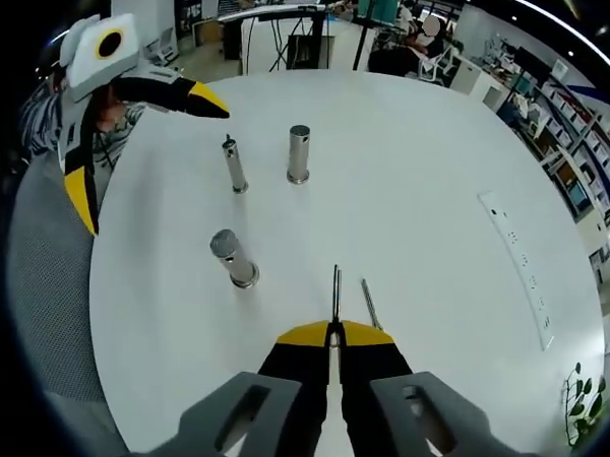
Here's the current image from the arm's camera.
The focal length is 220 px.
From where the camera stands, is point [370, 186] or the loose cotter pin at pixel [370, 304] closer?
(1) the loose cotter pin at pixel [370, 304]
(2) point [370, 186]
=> 1
